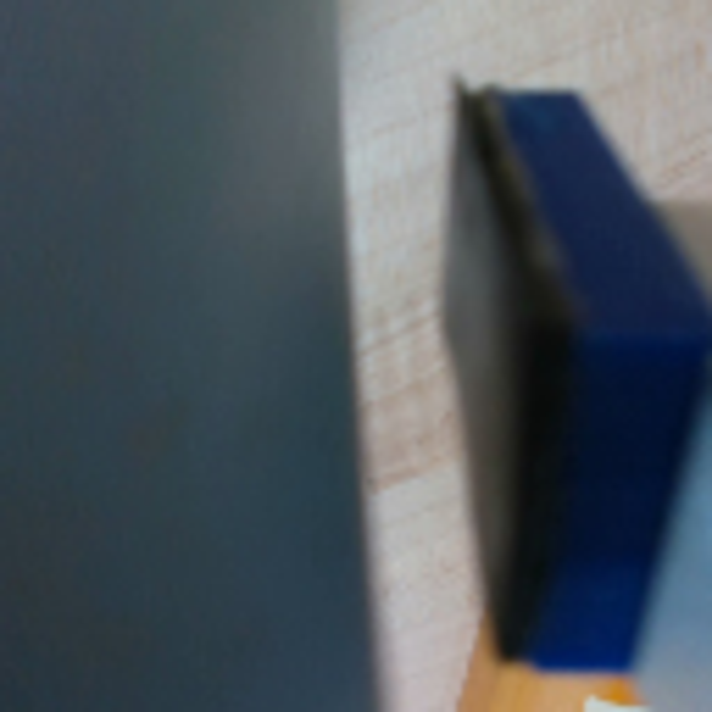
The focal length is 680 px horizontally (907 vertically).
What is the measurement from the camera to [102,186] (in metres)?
0.105

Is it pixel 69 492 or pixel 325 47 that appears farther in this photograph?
pixel 69 492

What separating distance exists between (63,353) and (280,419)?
3.9 cm

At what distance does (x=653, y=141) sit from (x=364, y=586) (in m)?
0.090

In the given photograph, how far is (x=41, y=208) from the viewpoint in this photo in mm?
107

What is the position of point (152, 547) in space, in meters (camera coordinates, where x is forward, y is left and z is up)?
(0.143, 0.042, -0.030)

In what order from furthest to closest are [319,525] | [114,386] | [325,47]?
1. [319,525]
2. [114,386]
3. [325,47]

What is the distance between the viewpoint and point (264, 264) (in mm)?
113

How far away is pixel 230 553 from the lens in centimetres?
14.6

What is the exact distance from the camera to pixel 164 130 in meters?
0.101

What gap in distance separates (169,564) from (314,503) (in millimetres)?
33

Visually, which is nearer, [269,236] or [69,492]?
[269,236]

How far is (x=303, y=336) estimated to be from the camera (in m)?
0.121

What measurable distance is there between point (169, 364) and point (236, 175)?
31 mm

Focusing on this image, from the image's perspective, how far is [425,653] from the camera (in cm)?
16.6

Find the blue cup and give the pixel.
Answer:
(597, 364)

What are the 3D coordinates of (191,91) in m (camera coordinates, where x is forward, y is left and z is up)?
(0.099, 0.024, 0.028)

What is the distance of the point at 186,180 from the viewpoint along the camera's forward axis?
105 mm
